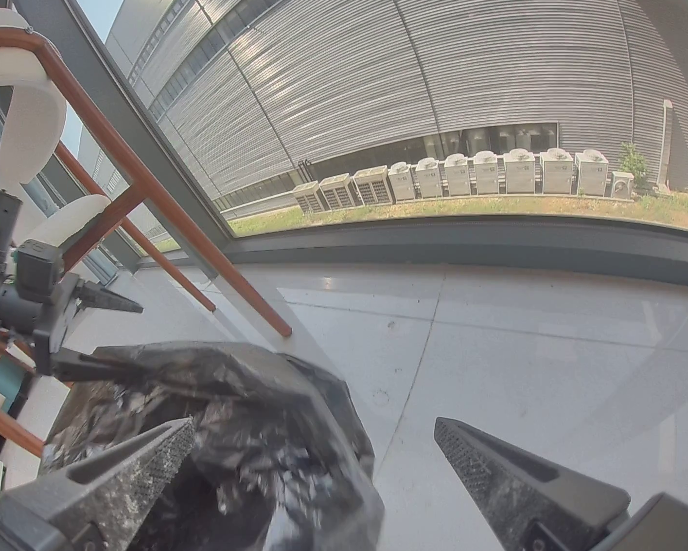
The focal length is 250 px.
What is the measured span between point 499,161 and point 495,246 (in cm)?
15.8

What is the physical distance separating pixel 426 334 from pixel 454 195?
29.5 centimetres

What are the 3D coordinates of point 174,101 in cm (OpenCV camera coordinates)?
(-48.4, -53.4, 57.3)

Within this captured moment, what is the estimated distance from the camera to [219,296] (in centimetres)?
76.5

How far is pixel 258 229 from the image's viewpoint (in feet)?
2.79

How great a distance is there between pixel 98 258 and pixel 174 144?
89.39 inches

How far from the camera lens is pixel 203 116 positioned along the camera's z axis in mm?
591

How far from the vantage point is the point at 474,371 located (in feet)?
1.08

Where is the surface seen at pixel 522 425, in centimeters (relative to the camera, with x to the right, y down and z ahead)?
(23.3, 18.0, 25.1)

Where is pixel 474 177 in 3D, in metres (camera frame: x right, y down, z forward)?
(0.258, -0.193, 0.460)

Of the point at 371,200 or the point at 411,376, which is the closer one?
the point at 411,376

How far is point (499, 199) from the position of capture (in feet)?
1.50

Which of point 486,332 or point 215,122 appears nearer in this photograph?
point 486,332

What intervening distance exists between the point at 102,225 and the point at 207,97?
481 mm

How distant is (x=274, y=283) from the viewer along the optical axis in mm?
688

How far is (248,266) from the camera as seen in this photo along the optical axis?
82.8cm

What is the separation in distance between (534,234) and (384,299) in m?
0.31

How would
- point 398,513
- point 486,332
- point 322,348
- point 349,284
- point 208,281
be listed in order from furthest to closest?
point 208,281, point 349,284, point 322,348, point 486,332, point 398,513

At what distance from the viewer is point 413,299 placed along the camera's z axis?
47.2 centimetres

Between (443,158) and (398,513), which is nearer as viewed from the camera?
(398,513)

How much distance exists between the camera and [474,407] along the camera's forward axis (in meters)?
0.29

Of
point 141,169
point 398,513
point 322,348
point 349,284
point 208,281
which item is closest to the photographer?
point 398,513

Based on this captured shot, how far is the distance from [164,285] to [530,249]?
4.672ft
